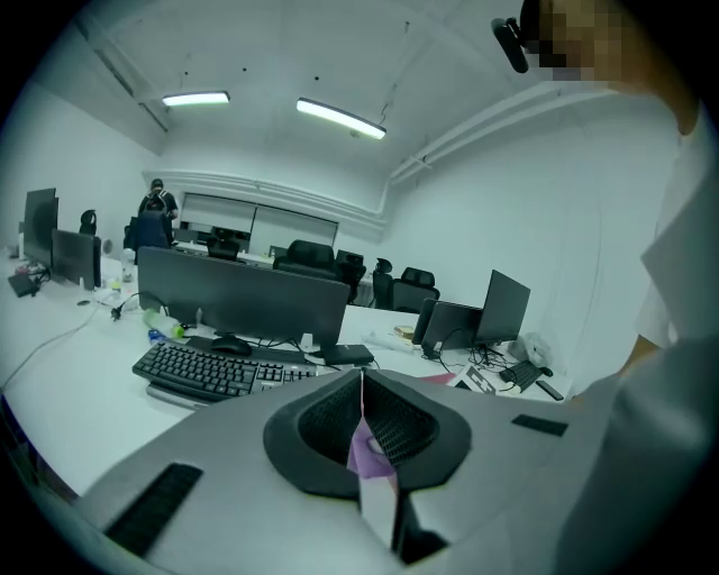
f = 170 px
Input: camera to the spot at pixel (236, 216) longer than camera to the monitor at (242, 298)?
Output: Yes
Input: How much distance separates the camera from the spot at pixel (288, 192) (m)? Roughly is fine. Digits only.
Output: 2.6
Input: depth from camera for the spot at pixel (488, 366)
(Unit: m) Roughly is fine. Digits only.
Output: 0.7
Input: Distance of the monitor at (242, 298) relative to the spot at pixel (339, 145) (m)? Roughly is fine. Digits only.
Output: 3.5
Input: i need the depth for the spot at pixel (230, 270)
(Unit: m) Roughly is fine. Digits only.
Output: 0.5
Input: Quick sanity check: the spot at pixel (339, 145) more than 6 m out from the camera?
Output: No
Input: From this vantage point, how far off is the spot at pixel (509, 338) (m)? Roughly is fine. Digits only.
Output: 0.9
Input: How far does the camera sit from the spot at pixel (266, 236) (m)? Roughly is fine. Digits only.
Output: 3.1
